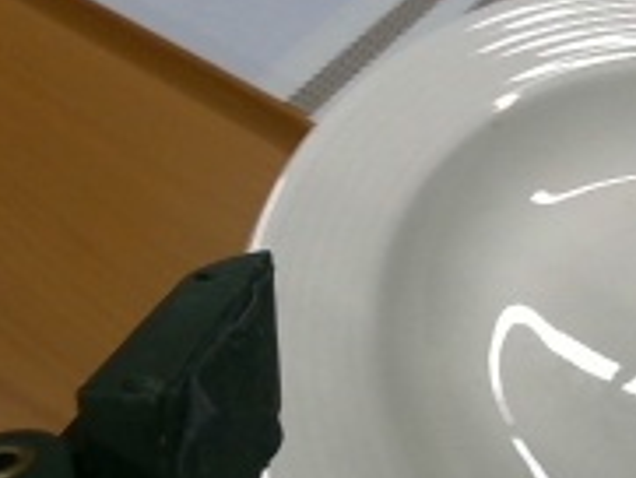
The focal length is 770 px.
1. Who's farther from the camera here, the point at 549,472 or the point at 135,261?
The point at 135,261
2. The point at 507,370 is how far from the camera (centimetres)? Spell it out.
Eighteen centimetres
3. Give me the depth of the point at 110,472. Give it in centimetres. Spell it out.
Seven centimetres
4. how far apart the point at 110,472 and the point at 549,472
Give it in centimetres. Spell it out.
Twelve centimetres
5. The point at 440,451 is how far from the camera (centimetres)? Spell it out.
Sixteen centimetres
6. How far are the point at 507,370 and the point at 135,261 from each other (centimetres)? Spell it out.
Ten centimetres
